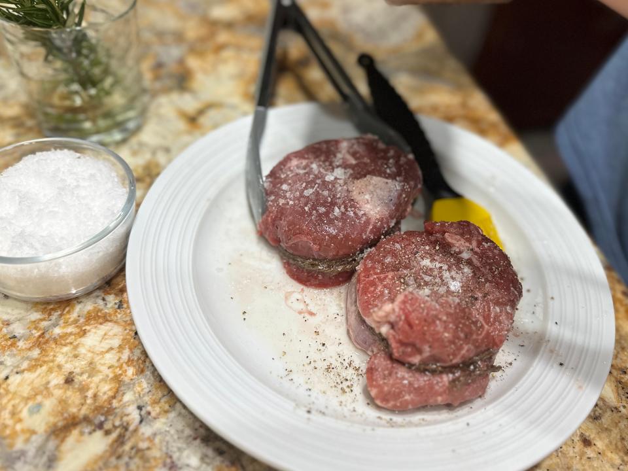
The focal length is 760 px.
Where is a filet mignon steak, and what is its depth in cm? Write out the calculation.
Location: (336, 203)
Endpoints: (281, 248), (403, 152)
Size in the image = √((403 − 281)² + (248 − 152)²) = 155 px
Real size ≈ 8.6 cm
Distance from the camera = focal length × real size ÷ size in the image = 760 × 8.6 ÷ 155 = 42.2 cm
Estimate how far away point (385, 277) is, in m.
0.386
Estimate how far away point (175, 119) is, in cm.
51.6
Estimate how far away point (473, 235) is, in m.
0.409
